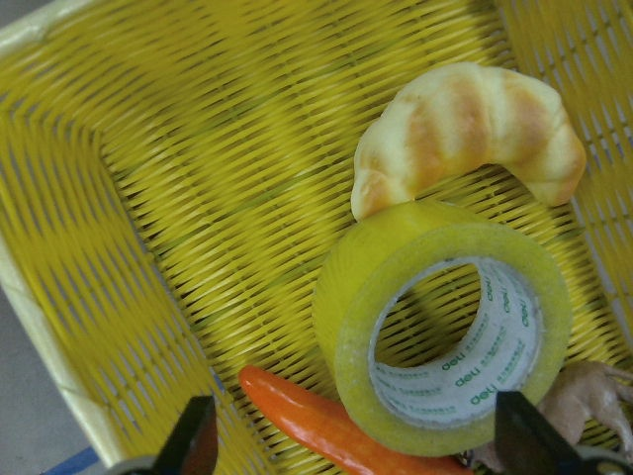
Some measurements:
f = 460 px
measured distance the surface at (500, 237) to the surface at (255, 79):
14 centimeters
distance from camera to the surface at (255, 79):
23 centimeters
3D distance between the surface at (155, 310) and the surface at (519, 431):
17 centimeters
